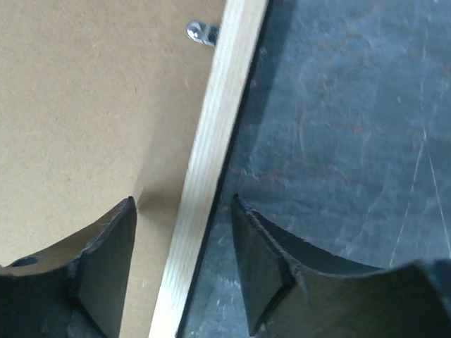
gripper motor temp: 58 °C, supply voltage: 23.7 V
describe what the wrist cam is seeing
A close-up of a pale strip running between a tan surface and a dark scratched surface, with a small shiny metal piece near the top and two dark gripper fingers at the bottom.
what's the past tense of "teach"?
taught
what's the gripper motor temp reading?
58 °C
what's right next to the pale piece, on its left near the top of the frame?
a small shiny metal piece
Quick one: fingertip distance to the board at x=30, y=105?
4.1in.
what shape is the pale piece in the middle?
long, straight and narrow
